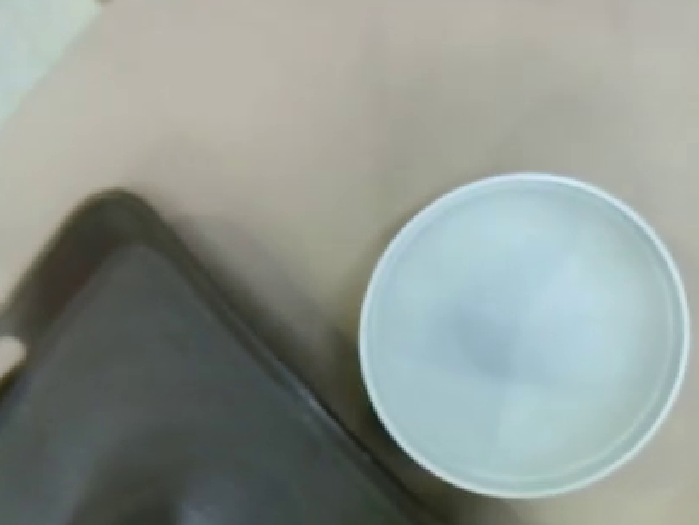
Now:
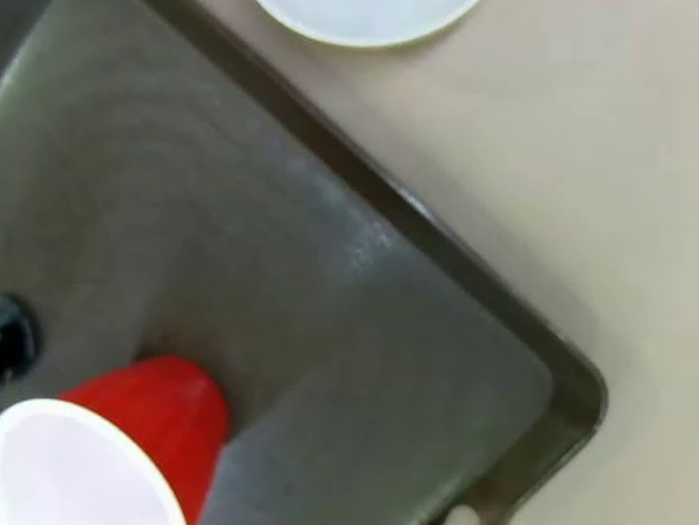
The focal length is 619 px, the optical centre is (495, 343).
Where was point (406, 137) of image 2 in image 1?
[518, 523]
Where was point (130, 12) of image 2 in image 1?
[207, 335]
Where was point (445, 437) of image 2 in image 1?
out of view
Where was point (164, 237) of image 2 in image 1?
out of view
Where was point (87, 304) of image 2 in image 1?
out of view
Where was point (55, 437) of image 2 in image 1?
out of view
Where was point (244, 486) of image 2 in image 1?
out of view
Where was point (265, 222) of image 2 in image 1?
out of view
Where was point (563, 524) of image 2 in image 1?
out of view
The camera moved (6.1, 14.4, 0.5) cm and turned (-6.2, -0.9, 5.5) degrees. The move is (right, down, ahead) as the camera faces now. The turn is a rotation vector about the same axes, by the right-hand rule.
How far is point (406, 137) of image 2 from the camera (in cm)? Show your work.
In image 1: (518, 523)
Lens distortion: too large to triangulate
Depth ≈ 27.1 cm
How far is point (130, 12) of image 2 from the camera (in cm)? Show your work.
In image 1: (207, 335)
Lens distortion: too large to triangulate
Depth ≈ 23.5 cm
